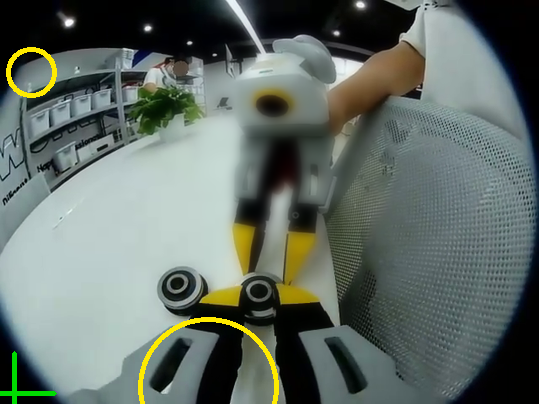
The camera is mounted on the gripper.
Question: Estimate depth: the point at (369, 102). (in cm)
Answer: 18.3

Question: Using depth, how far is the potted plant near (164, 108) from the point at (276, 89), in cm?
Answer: 77.9

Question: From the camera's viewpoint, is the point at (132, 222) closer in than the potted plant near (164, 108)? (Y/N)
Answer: Y.

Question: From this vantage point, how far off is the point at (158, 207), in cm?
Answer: 25.6

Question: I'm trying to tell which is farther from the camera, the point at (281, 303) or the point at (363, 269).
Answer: point at (363, 269)

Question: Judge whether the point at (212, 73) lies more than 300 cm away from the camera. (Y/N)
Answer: Y.

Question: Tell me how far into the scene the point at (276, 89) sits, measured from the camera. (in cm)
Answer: 9.7

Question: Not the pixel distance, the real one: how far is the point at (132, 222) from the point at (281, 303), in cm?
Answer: 26.0

